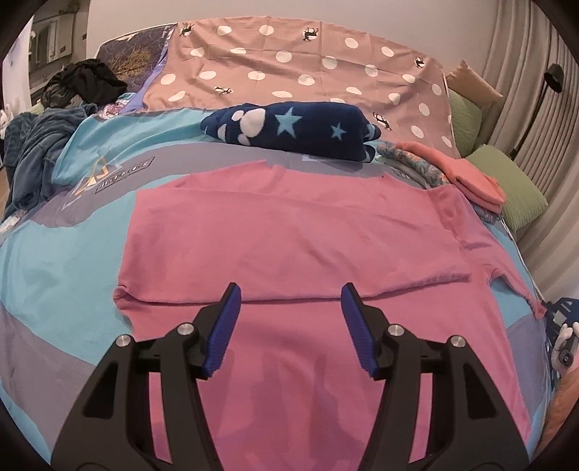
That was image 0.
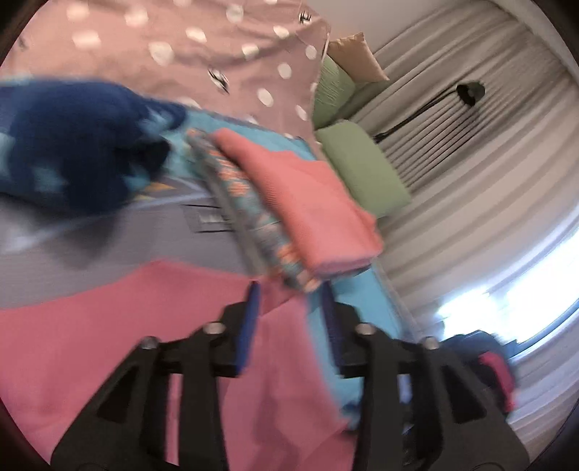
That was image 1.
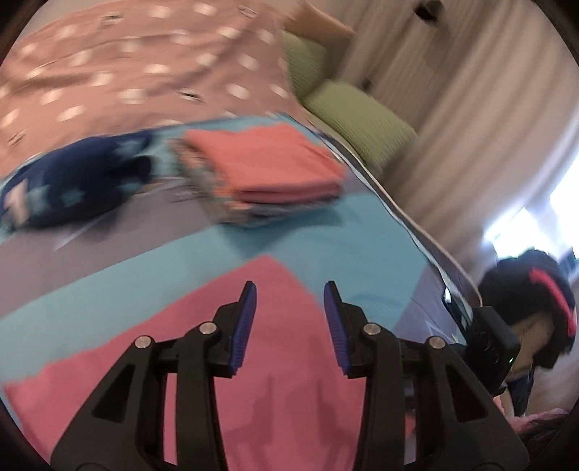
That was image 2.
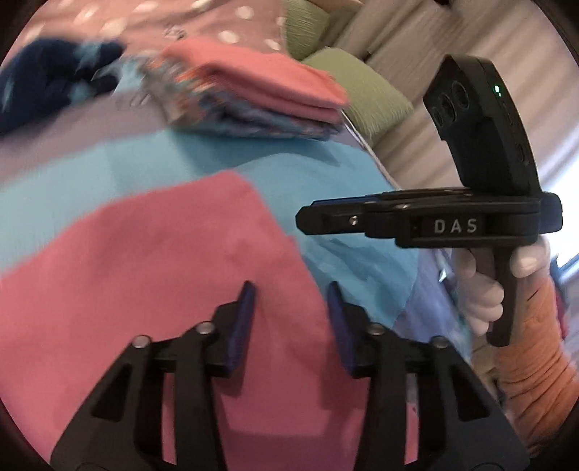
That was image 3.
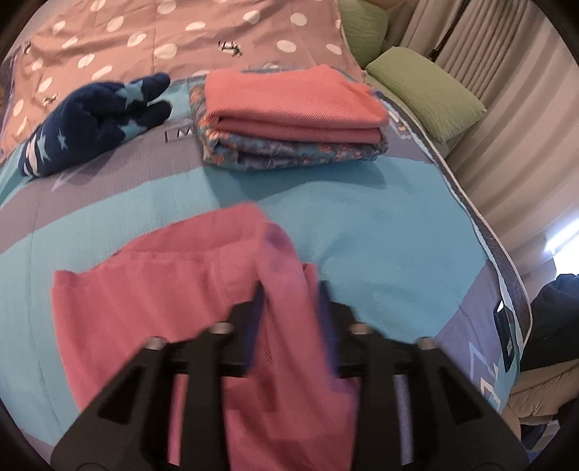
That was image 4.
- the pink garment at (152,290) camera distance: 12.7 centimetres
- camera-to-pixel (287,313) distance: 11.8 centimetres
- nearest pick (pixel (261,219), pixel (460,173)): pixel (261,219)
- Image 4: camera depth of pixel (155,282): 13.1 centimetres
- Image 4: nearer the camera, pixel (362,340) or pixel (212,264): pixel (362,340)
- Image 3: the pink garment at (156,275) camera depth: 9.7 centimetres
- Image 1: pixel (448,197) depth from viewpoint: 96.5 centimetres
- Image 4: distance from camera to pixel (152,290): 12.7 centimetres
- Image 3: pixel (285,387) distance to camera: 9.7 centimetres
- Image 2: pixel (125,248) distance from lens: 21.2 centimetres
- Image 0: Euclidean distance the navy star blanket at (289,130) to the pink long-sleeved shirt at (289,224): 21.7 centimetres
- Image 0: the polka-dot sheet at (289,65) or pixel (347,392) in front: pixel (347,392)
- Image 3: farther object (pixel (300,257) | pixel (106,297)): pixel (300,257)
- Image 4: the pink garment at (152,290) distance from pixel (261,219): 9.9 centimetres
